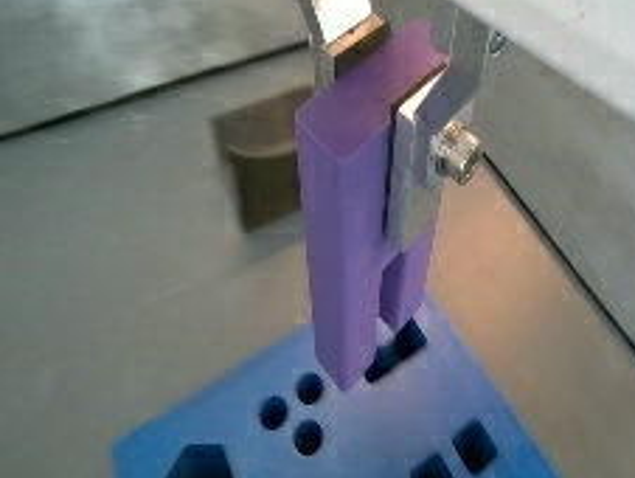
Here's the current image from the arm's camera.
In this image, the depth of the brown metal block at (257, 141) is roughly 48.1 cm.
